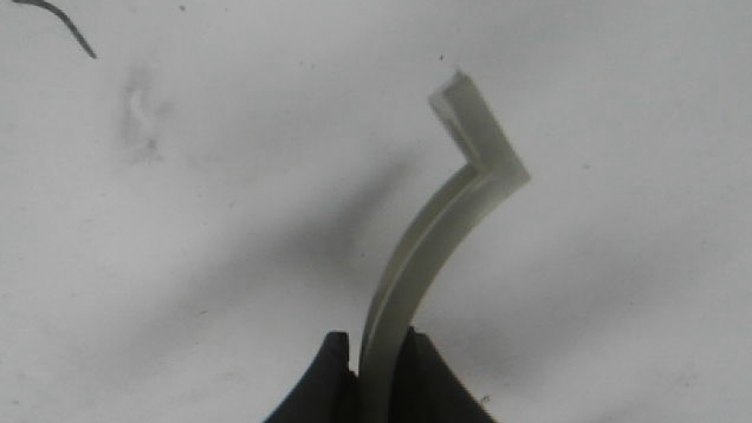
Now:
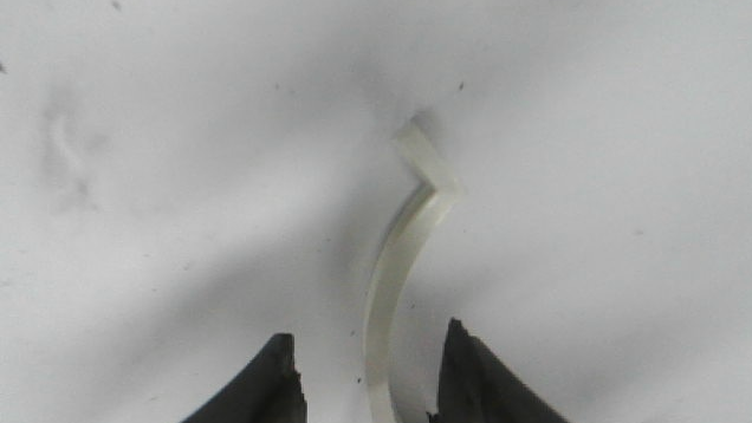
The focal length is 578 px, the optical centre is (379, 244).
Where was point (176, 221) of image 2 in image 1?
[222, 170]
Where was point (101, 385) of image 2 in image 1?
[162, 300]
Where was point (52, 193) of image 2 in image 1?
[129, 148]
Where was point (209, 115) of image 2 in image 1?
[248, 88]
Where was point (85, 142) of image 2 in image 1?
[155, 109]
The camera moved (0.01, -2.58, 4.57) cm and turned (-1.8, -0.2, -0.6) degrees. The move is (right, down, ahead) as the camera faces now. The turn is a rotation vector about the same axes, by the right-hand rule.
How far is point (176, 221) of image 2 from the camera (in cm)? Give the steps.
Match in image 1: (222, 170)
Lens distortion: small
Without the rotation = (222, 170) rotated by (1.8, 0.2, 0.6) degrees = (224, 150)
Disparity in y = 150 - 221 = -71 px
Pixels from centre = 150 - 244 = -94 px
Depth = (focal length · move down - pixels from centre · move ahead) / disparity = (578 · (-2.58) - (-94) · 4.57) / (-71) = (-1491.24 - (-429.58)) / (-71) = -1061.66 / (-71) = 15.0 cm
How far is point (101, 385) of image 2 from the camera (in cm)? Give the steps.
Match in image 1: (162, 300)
Lens distortion: small
Without the rotation = (162, 300) rotated by (1.8, 0.2, 0.6) degrees = (164, 279)
Disparity in y = 279 - 385 = -106 px
Pixels from centre = 279 - 244 = 35 px
Depth = (focal length · move down - pixels from centre · move ahead) / disparity = (578 · (-2.58) - 35 · 4.57) / (-106) = (-1491.24 - 159.95) / (-106) = -1651.19 / (-106) = 15.6 cm
